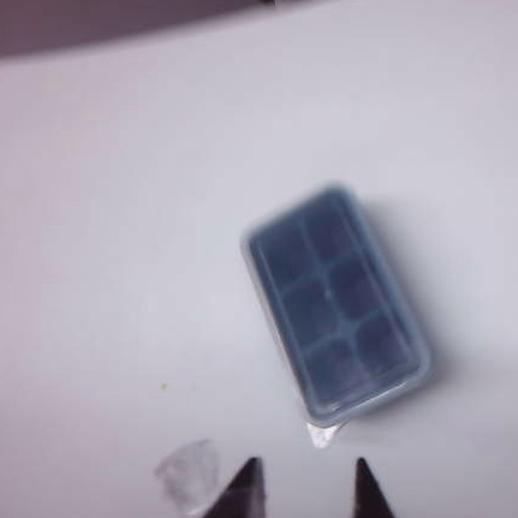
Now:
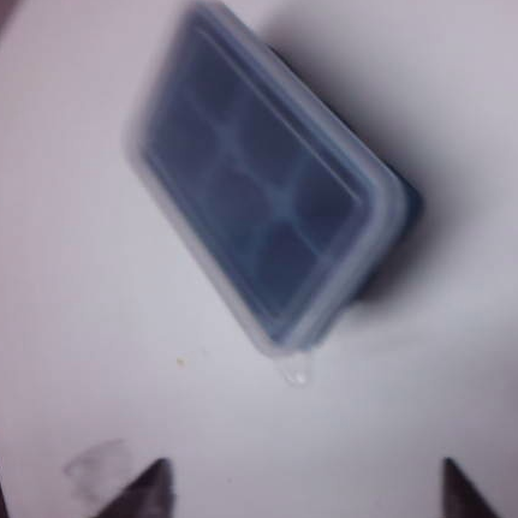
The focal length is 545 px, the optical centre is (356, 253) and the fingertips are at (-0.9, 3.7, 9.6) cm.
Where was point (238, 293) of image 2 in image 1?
[292, 372]
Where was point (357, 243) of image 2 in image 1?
[400, 383]
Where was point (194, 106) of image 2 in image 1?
[303, 235]
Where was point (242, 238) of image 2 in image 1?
[306, 336]
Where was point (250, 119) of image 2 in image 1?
[347, 269]
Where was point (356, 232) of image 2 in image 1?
[401, 376]
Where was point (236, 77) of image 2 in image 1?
[349, 240]
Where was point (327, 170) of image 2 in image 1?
[393, 328]
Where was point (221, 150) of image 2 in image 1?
[314, 274]
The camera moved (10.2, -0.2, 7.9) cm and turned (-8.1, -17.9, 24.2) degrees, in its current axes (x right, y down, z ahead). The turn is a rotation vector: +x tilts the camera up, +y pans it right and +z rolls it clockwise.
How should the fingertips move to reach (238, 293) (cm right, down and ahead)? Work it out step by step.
In image 1: (292, 372)
Lens distortion: small
With the camera's turn undone = (292, 372) rotated by (8.1, 17.9, -24.2) degrees = (498, 277)
Parallax in x = 498 - 238 = 260 px
Pixels from centre = 498 - 356 = 142 px
Depth = (focal length × move right - pixels from centre × move ahead) / parallax = (545 × 10.2 - 142 × 7.9) / 260 = (5559 - 1121.8) / 260 = 4437.2 / 260 = 17.1 cm
Right of the camera = (x - centre x) × depth / focal length = (238 - 356) × 17.1 / 545 = -3.7 cm
Down from the camera = (y - centre y) × depth / focal length = (293 - 253) × 17.1 / 545 = 1.3 cm
From the fingertips = (right, down, depth) - fingertips = (-3.7, 1.3, 17.1) - (-0.9, 3.7, 9.6) = (-2.8, -2.4, 7.5) cm
Would the fingertips close on that exact spot? no
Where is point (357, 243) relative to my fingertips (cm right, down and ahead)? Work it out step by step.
In image 1: (400, 383)
Lens distortion: small
With the camera's turn undone = (400, 383) rotated by (8.1, 17.9, -24.2) degrees = (612, 245)
Parallax in x = 612 - 357 = 255 px
Pixels from centre = 612 - 356 = 256 px
Depth = (focal length × move right - pixels from centre × move ahead) / parallax = (545 × 10.2 - 256 × 7.9) / 255 = (5559 - 2022.4) / 255 = 3536.6 / 255 = 13.9 cm
Right of the camera = (x - centre x) × depth / focal length = (357 - 356) × 13.9 / 545 = 0.0 cm
Down from the camera = (y - centre y) × depth / focal length = (243 - 253) × 13.9 / 545 = -0.3 cm
From the fingertips = (right, down, depth) - fingertips = (0.0, -0.3, 13.9) - (-0.9, 3.7, 9.6) = (0.9, -4.0, 4.3) cm
Would the fingertips close on that exact spot? no
